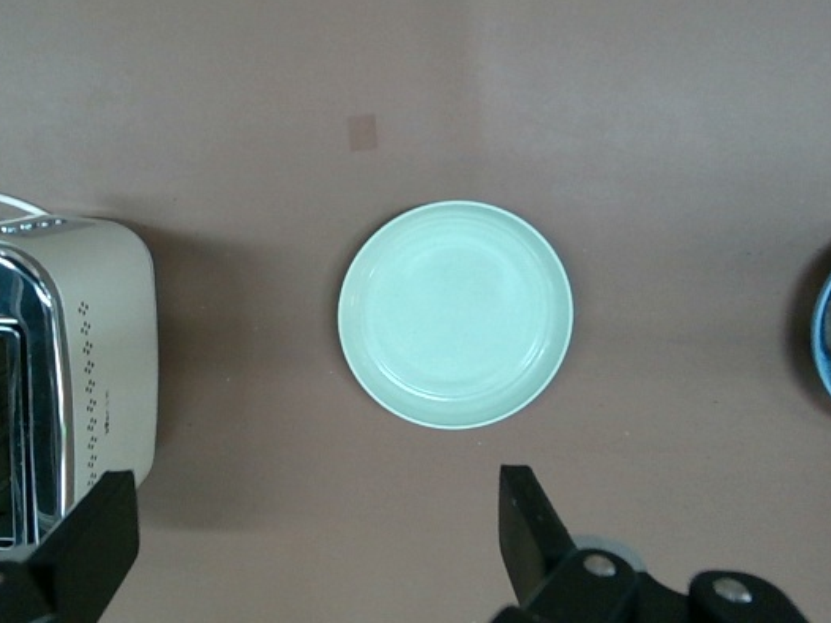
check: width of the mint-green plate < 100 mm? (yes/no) No.
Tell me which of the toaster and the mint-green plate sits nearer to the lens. The toaster.
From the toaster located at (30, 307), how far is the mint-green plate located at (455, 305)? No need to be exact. 328 mm.
